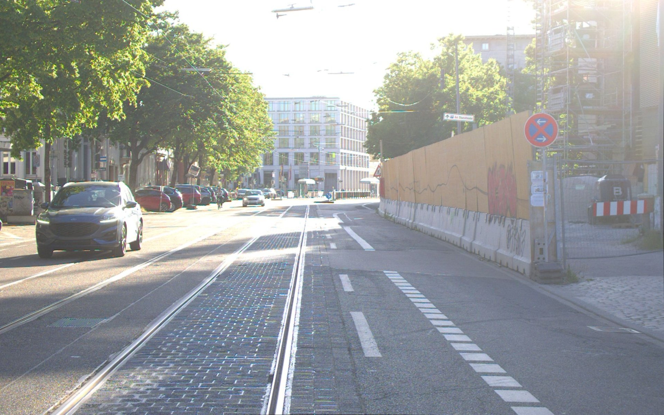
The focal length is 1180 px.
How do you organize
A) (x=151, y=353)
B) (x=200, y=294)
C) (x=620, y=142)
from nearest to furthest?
(x=151, y=353) < (x=200, y=294) < (x=620, y=142)

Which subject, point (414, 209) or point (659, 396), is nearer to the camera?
point (659, 396)

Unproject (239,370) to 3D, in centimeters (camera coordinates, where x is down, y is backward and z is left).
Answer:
(136, -974, 74)

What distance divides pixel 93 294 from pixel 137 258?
27.9 feet

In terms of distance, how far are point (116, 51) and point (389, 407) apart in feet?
83.7

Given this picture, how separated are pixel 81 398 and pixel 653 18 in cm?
5429

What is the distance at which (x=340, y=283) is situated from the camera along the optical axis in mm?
18951

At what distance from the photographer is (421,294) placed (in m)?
17.3

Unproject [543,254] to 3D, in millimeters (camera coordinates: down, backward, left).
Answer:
(910, -21229, -3823)

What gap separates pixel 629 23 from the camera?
6171 centimetres

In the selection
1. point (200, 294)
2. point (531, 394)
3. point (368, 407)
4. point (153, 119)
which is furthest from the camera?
point (153, 119)

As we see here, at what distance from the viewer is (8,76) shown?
3634 cm

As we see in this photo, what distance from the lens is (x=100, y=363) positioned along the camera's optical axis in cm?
1005

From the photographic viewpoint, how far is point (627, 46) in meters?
59.8

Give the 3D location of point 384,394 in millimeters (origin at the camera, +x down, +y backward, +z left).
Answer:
(1401, -8753, -404)

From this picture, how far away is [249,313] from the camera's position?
14.1 metres

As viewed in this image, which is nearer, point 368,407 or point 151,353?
point 368,407

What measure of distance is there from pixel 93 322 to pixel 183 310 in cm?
187

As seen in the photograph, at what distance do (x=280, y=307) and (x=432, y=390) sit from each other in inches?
243

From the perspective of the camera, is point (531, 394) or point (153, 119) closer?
point (531, 394)

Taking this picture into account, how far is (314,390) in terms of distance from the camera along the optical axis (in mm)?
8808

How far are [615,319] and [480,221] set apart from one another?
14.6 m

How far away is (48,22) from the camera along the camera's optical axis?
33157 mm
